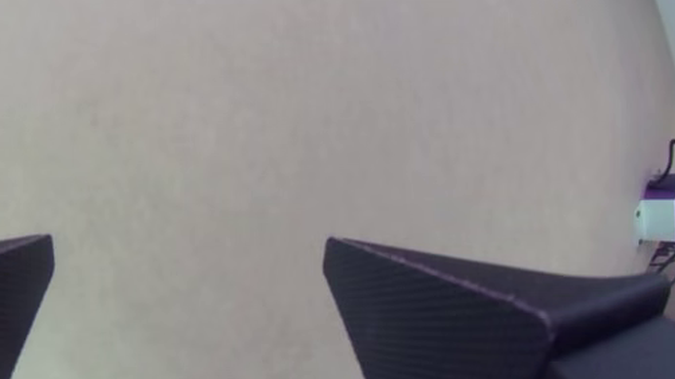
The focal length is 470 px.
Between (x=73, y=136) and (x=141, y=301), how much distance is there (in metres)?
0.089

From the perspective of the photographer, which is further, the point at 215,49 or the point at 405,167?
the point at 405,167

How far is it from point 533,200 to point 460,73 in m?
0.127

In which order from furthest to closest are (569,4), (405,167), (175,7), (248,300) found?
(569,4), (405,167), (248,300), (175,7)

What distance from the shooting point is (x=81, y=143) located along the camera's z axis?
0.193 m

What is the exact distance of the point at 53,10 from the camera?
18.1 centimetres

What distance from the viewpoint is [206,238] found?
0.227 meters

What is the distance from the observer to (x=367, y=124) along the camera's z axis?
27.3 cm

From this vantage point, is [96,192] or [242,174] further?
[242,174]

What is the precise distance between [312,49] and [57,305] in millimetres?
193

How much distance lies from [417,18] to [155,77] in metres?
0.178

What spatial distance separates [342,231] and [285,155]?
5.6 centimetres

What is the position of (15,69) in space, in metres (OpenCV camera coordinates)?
(-0.149, -0.055, 0.173)

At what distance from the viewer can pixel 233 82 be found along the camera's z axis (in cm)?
23.0

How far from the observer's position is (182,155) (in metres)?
0.218

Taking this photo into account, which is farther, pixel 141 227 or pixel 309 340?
pixel 309 340

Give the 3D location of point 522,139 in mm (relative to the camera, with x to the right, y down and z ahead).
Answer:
(151, -35, 352)

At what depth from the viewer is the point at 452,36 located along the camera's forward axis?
1.017ft

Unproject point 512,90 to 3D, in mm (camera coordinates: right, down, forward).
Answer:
(143, -71, 346)

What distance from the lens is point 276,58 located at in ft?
0.794

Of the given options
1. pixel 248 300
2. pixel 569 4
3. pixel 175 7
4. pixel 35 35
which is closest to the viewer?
pixel 35 35

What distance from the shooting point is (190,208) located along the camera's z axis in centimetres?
22.2

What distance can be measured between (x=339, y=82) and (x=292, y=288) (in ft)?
0.387
